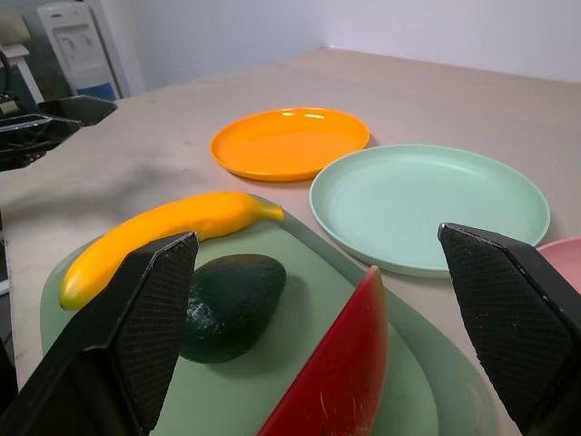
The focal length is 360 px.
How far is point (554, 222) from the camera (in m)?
0.29
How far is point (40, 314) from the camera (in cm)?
26.8
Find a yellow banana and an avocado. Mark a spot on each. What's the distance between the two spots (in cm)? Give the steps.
Yellow banana: at (212, 213), depth ≈ 29.8 cm
Avocado: at (237, 290), depth ≈ 20.7 cm
Offset in the image plane ≈ 5.5 cm
Depth offset = 29.8 - 20.7 = 9.1 cm
Distance = √(offset in the image plane² + depth offset²) = √(5.5² + 9.1²) = 10.6 cm
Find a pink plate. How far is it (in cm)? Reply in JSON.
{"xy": [561, 253], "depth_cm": 24.5}
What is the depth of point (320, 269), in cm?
27.4
